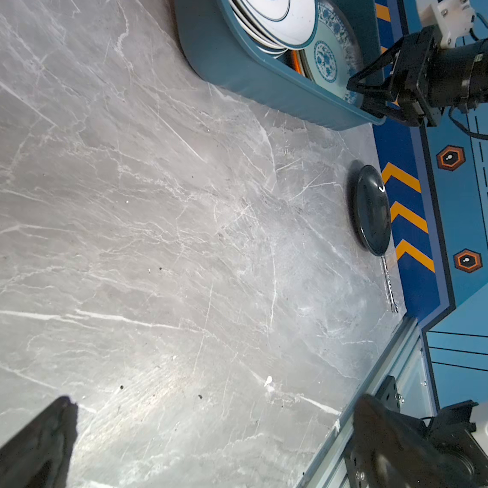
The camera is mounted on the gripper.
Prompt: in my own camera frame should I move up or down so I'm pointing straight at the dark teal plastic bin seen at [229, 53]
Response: Up.

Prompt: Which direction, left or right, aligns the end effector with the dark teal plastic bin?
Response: Right.

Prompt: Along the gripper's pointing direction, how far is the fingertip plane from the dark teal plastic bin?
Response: 21.5 centimeters.

